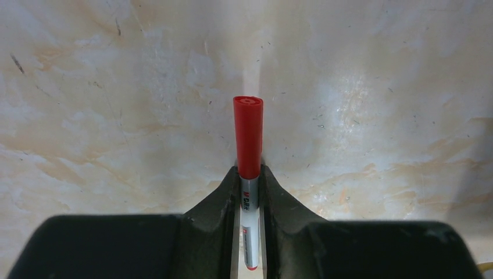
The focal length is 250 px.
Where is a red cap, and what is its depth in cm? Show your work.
Position in the image: (249, 104)
Opposite edges: (248, 96), (248, 178)
Apparent span = 178 − 96 = 82 px
True span ≈ 4.2 cm
Depth = focal length × true span / apparent span = 250 × 4.2 / 82 = 12.8 cm
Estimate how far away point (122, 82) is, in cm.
12.7
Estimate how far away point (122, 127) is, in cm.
13.9
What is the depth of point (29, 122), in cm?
14.0
